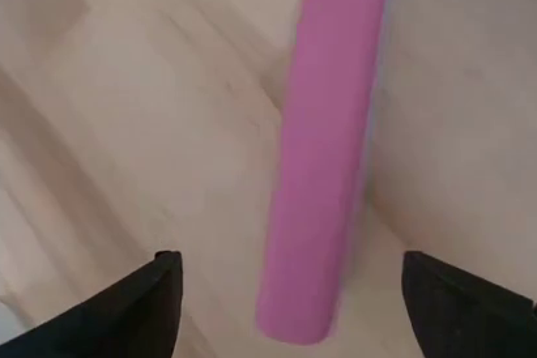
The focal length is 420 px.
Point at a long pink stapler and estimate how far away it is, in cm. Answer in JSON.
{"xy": [316, 195], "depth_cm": 14.9}
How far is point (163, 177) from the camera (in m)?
0.241
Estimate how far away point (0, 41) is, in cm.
27.0
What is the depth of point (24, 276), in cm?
26.5
